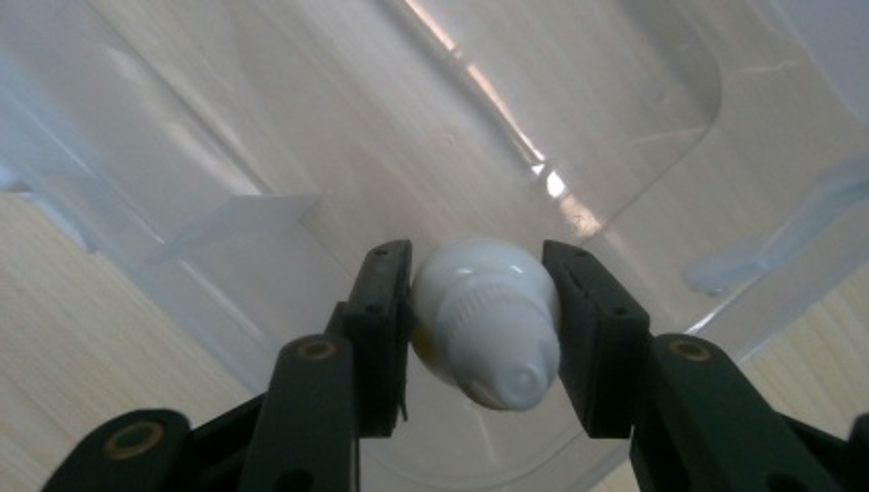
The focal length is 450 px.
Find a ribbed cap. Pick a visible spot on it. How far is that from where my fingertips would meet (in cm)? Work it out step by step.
Where the fingertips would meet: pixel (469, 271), depth ≈ 11.2 cm
Ribbed cap: pixel (488, 320), depth ≈ 7.4 cm
Forward = object depth - fingertip depth = 7.4 - 11.2 = -3.8 cm
Right of the fingertips ≈ 0.0 cm
Down from the fingertips ≈ 0.6 cm
Total distance = √(forward² + right² + down²) = √((-3.8)² + 0.0² + 0.6²) = 3.8 cm
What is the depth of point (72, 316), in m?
0.20
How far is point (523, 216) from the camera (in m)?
0.19
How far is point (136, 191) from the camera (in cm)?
18.8
